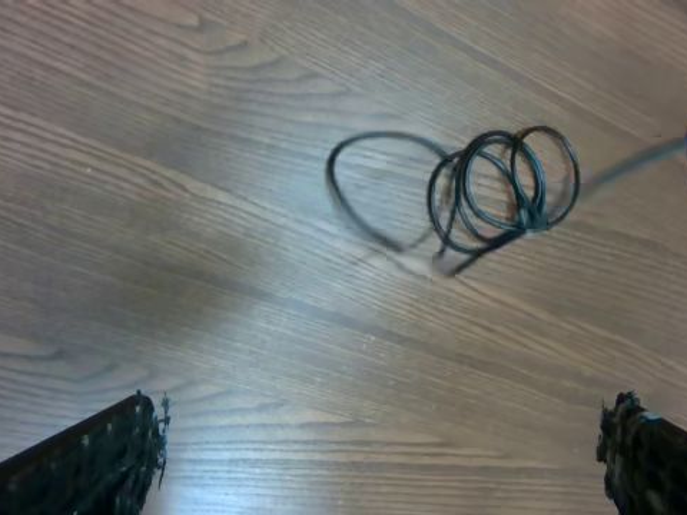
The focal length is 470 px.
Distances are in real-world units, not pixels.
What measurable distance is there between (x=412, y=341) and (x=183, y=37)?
33.0cm

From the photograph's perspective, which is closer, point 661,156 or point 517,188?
point 517,188

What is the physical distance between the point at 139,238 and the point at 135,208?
0.024 m

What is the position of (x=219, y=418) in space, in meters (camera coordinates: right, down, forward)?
(-0.107, 0.141, 0.416)

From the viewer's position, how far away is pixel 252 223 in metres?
0.408

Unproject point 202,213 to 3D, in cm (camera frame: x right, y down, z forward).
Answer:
(-11.5, -3.6, 39.8)

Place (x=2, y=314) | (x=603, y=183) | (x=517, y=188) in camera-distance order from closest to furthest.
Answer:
(x=2, y=314), (x=517, y=188), (x=603, y=183)

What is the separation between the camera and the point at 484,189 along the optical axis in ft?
1.486

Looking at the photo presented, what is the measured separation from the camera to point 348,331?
17.11 inches

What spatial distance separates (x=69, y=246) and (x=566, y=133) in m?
0.470

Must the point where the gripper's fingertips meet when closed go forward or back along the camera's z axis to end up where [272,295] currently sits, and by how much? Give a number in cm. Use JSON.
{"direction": "forward", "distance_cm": 32.2}

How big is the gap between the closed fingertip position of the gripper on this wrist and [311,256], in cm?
33.0

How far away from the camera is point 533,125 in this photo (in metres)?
0.459

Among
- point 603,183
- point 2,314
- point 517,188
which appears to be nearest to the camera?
point 2,314

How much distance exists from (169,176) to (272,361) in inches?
7.03

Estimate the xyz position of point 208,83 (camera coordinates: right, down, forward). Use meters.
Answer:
(-0.109, -0.142, 0.390)

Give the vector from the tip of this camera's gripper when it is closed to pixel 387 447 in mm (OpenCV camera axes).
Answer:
(35, 153, 360)

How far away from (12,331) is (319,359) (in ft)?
0.785

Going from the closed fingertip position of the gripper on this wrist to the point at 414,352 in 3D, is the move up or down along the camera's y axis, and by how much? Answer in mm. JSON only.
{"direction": "down", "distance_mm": 59}

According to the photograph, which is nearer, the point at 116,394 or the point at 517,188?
the point at 116,394

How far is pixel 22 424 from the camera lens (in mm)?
383

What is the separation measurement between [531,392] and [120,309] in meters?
0.408

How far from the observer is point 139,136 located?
38.3cm

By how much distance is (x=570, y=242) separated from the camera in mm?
481

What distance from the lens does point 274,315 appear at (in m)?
0.419

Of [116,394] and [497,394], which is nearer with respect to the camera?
[116,394]

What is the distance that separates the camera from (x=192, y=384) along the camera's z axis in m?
0.409
